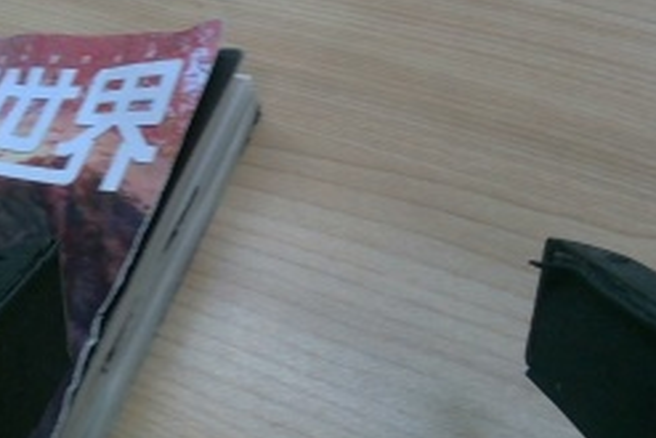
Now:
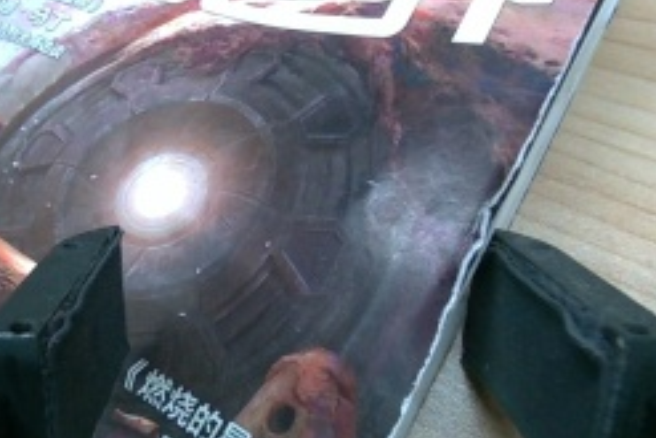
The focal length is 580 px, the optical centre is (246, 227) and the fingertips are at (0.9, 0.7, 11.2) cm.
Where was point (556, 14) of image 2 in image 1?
[153, 171]
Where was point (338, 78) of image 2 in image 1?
[34, 218]
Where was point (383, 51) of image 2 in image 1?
[62, 196]
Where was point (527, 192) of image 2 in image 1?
[179, 286]
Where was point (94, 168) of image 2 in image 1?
out of view
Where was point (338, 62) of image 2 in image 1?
[35, 205]
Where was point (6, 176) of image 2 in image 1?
out of view
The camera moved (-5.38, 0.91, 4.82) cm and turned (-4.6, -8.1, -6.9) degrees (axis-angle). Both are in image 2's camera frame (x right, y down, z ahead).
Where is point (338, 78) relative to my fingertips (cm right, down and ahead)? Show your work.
Same point in image 1: (34, 218)
Lens distortion: small
With the camera's turn undone = (34, 218) rotated by (4.6, 8.1, 6.9) degrees = (127, 153)
Shift in x = 127 - 338 = -211 px
Pixels from centre = 127 - 246 = -119 px
Depth = (focal length * move right - pixels from centre * move ahead) / shift = (580 * (-5.38) - (-119) * 4.82) / (-211) = (-3120.4 - (-573.58)) / (-211) = -2546.82 / (-211) = 12.1 cm
Right of the camera = (x - centre x) * depth / focal length = (338 - 246) * 12.1 / 580 = 1.9 cm
Down from the camera = (y - centre y) * depth / focal length = (78 - 227) * 12.1 / 580 = -3.1 cm
Offset = (right, down, depth) - fingertips = (1.9, -3.1, 12.1) - (0.9, 0.7, 11.2) = (1.0, -3.8, 0.9) cm
Would the fingertips close on that exact spot? no
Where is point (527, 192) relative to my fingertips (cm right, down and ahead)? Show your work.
Same point in image 1: (179, 286)
Lens distortion: small
With the camera's turn undone = (179, 286) rotated by (4.6, 8.1, 6.9) degrees = (258, 236)
Shift in x = 258 - 527 = -269 px
Pixels from centre = 258 - 246 = 12 px
Depth = (focal length * move right - pixels from centre * move ahead) / shift = (580 * (-5.38) - 12 * 4.82) / (-269) = (-3120.4 - 57.84) / (-269) = -3178.24 / (-269) = 11.8 cm
Right of the camera = (x - centre x) * depth / focal length = (527 - 246) * 11.8 / 580 = 5.7 cm
Down from the camera = (y - centre y) * depth / focal length = (192 - 227) * 11.8 / 580 = -0.7 cm
Offset = (right, down, depth) - fingertips = (5.7, -0.7, 11.8) - (0.9, 0.7, 11.2) = (4.8, -1.4, 0.6) cm
Would the fingertips close on that exact spot? maybe
